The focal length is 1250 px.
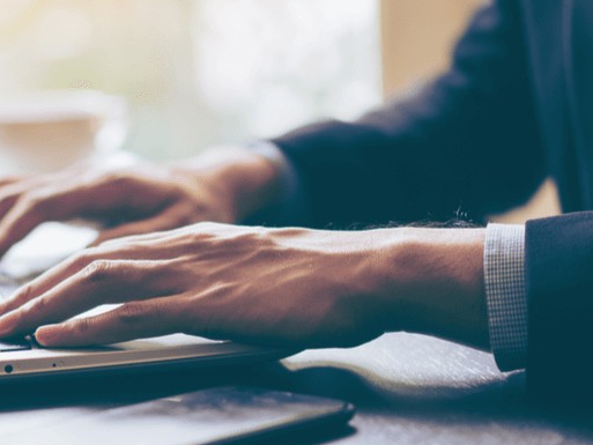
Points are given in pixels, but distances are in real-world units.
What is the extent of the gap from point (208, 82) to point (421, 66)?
1.98ft

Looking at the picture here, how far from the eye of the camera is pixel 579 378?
61 cm

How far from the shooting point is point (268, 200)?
1.09m

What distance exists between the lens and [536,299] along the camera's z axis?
0.61 m

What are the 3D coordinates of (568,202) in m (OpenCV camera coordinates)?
(0.25, -0.02, 1.16)

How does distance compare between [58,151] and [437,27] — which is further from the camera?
[437,27]

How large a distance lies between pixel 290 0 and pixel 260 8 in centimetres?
7

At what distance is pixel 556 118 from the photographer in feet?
3.82

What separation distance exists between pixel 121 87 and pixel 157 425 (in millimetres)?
2057

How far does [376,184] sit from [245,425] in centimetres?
63

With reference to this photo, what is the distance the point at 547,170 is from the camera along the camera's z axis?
1.31 m

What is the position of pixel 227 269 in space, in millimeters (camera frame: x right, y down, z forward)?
(-38, 26, 682)

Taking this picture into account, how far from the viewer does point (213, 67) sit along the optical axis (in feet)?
8.36

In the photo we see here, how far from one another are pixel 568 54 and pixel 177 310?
580 millimetres

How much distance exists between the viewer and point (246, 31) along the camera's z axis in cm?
251

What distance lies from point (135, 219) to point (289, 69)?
62.5 inches

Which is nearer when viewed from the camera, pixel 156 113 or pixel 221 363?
pixel 221 363

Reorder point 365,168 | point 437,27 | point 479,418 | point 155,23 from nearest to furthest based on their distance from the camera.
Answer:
point 479,418 → point 365,168 → point 437,27 → point 155,23

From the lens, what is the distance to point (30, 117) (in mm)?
1284

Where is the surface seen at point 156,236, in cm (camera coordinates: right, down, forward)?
(-8, 1, 75)

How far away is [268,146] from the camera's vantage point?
1.12 meters

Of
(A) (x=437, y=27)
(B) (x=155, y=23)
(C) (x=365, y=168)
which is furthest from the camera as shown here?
(B) (x=155, y=23)

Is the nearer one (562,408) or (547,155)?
(562,408)
